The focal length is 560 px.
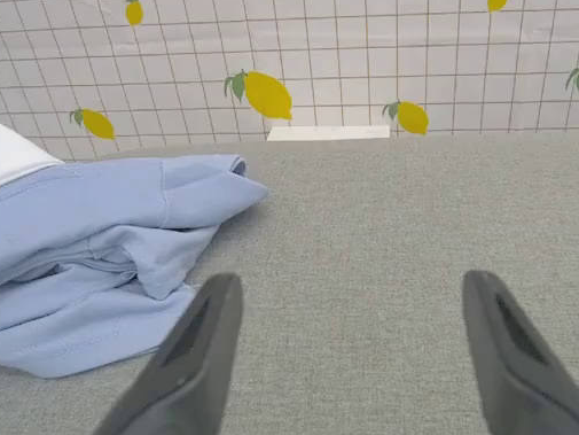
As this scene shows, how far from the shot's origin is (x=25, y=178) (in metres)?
0.33

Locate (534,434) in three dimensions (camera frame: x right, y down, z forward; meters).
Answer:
(0.035, 0.031, 0.075)

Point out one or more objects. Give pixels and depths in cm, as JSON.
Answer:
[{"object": "garment", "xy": [45, 253], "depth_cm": 30.9}]

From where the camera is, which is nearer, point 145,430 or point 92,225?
point 145,430

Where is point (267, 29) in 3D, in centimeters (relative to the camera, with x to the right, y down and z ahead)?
(-3.4, -31.2, 95.0)

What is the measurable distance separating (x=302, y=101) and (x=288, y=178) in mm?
597

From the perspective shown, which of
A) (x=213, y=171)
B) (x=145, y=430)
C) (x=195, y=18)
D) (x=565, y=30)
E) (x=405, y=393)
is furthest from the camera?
(x=195, y=18)

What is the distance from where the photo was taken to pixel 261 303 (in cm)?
32.0

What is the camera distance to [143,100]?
1.06 metres

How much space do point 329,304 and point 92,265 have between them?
5.35 inches

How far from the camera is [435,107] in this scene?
0.98 m

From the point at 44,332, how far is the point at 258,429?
12.7 cm

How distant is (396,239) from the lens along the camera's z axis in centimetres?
35.2

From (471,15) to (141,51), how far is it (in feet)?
1.83

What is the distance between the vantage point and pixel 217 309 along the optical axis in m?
0.10

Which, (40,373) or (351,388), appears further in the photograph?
(40,373)

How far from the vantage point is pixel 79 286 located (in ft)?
1.03

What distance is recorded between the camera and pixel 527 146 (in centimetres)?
45.4
